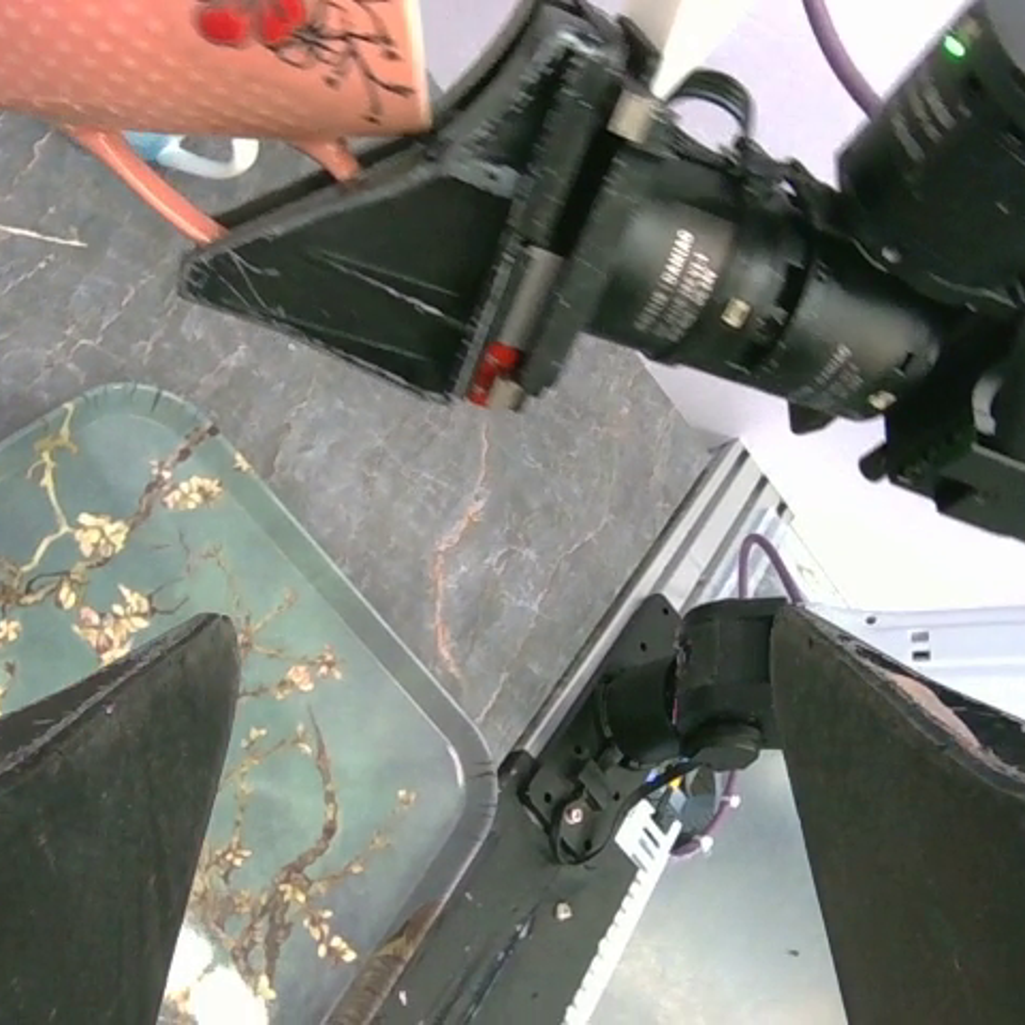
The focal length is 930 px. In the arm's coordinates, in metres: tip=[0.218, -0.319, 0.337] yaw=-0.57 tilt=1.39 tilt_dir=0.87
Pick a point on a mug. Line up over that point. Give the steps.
Mug: at (169, 54)
Spot straight below the gripper: (35, 839)
Offset right in the image ≈ -0.063 m (measured parallel to the ground, though from here the point appears right of the landing spot)
Offset up in the image ≈ 0.119 m
Image right, in the arm's axes = (cos(yaw), sin(yaw)) = (cos(-0.57), sin(-0.57)) = (0.842, -0.540)
Image up, in the arm's axes = (-sin(yaw), cos(yaw)) = (0.540, 0.842)
Move = offset right × image right + offset up × image up = -0.063 × (0.842, -0.540) + 0.119 × (0.540, 0.842) = (0.011, 0.134) m
New position = tip + move = (0.218, -0.319) + (0.011, 0.134) = (0.229, -0.185) m
Distance to move = √(0.011² + 0.134²) = 0.134 m
Lined up before moving (within 0.02 m)? 0.134 ≥ 0.02, so no
